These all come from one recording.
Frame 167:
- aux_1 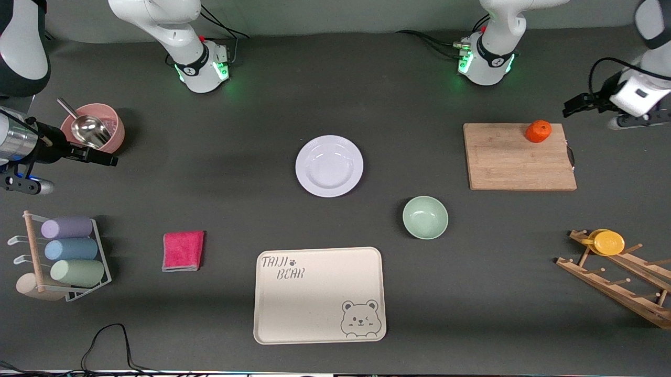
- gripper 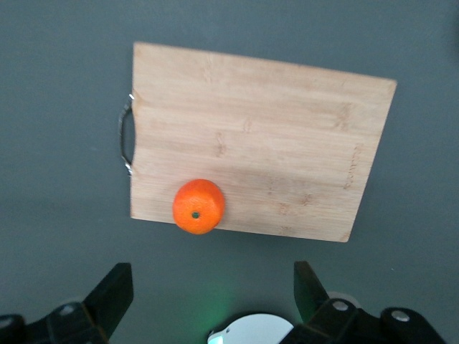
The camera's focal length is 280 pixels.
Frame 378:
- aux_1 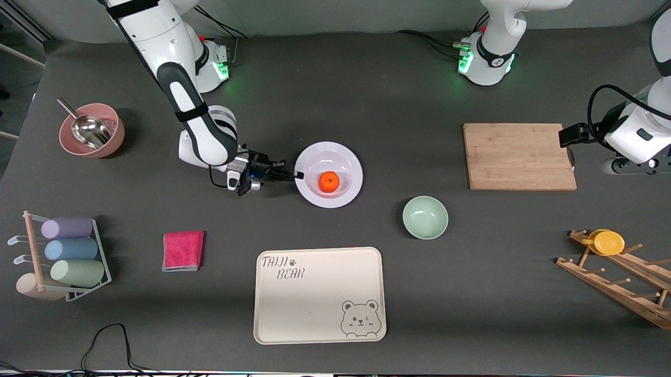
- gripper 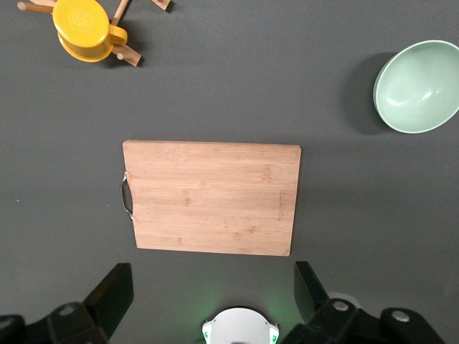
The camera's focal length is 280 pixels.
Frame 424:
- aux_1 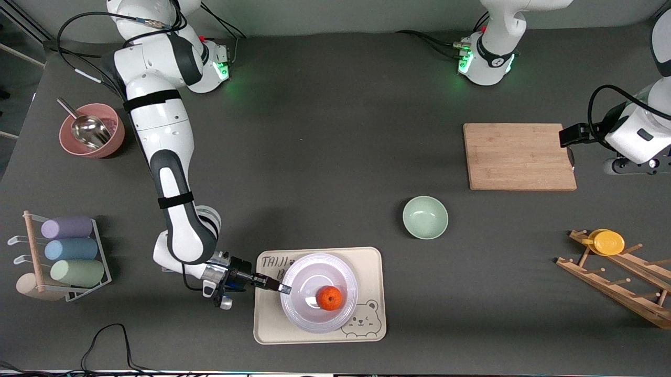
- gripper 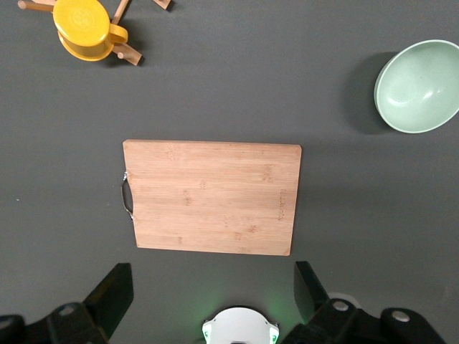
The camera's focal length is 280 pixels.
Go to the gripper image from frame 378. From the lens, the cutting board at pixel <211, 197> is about 0.548 m away.
